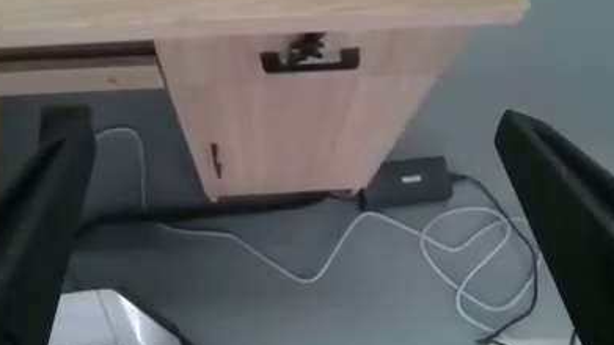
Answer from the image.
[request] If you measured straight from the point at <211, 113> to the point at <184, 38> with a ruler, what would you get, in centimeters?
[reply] 19.1 cm.
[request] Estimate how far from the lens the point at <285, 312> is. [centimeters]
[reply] 110.6 cm.
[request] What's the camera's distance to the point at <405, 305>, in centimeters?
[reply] 114.5 cm.
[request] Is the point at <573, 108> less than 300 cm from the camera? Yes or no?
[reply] Yes.
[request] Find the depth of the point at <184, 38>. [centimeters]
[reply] 49.6 cm.
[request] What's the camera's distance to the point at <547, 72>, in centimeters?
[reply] 140.0 cm.
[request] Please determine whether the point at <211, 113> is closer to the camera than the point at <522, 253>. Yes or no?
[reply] Yes.
